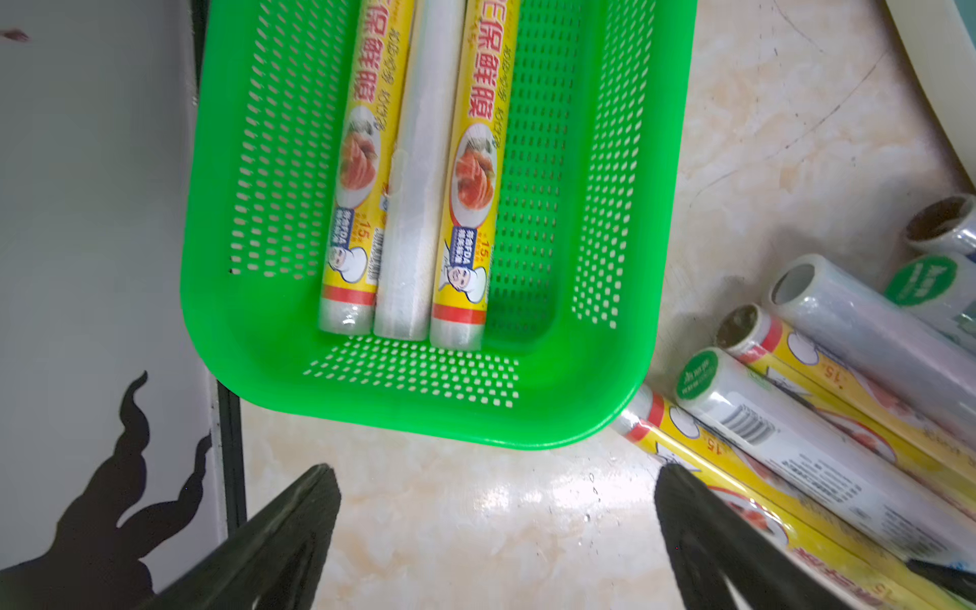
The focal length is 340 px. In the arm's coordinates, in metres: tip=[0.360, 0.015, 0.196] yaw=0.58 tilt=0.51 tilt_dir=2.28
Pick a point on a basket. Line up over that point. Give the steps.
Basket: pixel (528, 429)
Going straight down, the gripper lands at: (505, 384)
Gap right in the image ≈ 0.013 m
Gap up in the image ≈ -0.016 m
Image right, in the arm's axes = (cos(yaw), sin(yaw)) = (cos(0.58), sin(0.58)) = (0.836, 0.548)
Image up, in the arm's axes = (-sin(yaw), cos(yaw)) = (-0.548, 0.836)
Move = gap right × image right + gap up × image up = 0.013 × (0.836, 0.548) + (-0.016) × (-0.548, 0.836) = (0.020, -0.006) m
New position = tip + move = (0.360, 0.015) + (0.020, -0.006) = (0.380, 0.009) m
Distance to move = √(0.020² + (-0.006)²) = 0.021 m
Already lined up (within 0.02 m)? 0.021 ≥ 0.02, so no
